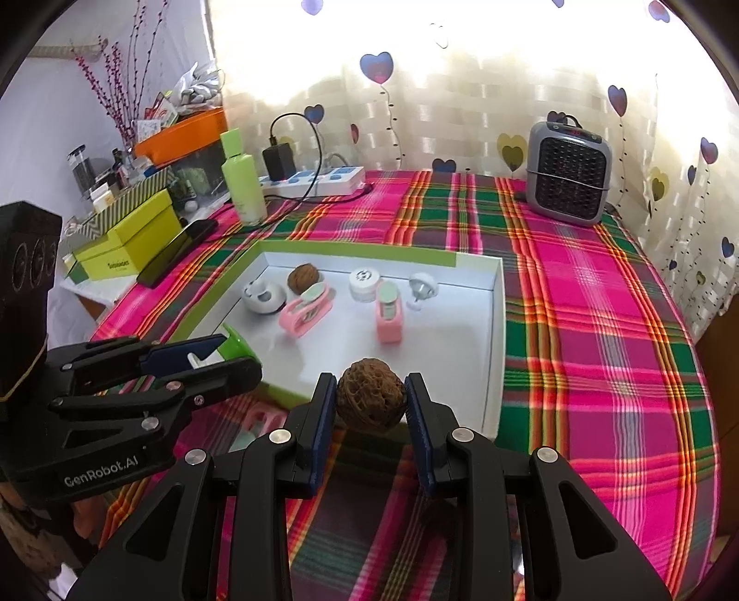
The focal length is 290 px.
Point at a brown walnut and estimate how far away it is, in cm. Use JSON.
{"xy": [371, 401], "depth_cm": 10.2}
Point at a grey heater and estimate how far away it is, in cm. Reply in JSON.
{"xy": [568, 178], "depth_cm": 26.0}
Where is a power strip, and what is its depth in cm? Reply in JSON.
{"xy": [314, 180], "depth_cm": 40.9}
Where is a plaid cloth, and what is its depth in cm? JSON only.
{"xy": [578, 324], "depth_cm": 19.0}
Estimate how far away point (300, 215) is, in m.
0.389
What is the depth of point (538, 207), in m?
0.310
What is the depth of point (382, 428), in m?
0.102
